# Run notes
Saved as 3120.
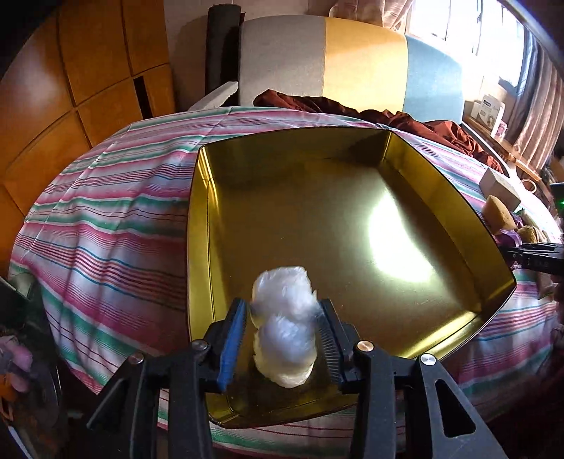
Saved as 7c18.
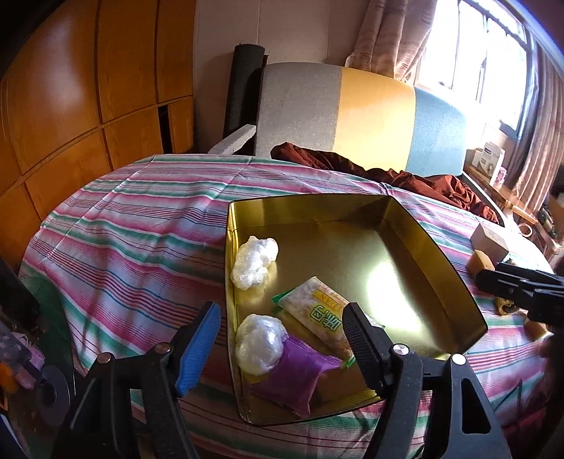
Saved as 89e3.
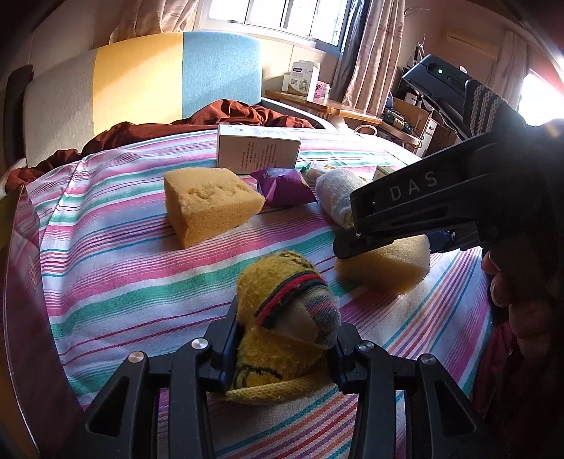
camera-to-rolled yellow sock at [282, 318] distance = 0.078 m
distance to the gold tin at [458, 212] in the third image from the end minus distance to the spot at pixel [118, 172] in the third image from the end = -0.125 m
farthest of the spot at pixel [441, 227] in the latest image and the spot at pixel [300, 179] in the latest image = The spot at pixel [300, 179] in the latest image
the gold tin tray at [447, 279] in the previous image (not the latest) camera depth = 0.224 m
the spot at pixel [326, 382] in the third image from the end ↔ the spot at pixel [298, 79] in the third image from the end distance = 1.008 m
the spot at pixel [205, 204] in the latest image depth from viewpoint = 0.137 m
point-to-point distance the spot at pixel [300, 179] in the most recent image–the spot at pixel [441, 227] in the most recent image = 0.143 m
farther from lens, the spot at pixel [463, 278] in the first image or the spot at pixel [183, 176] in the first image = The spot at pixel [183, 176] in the first image
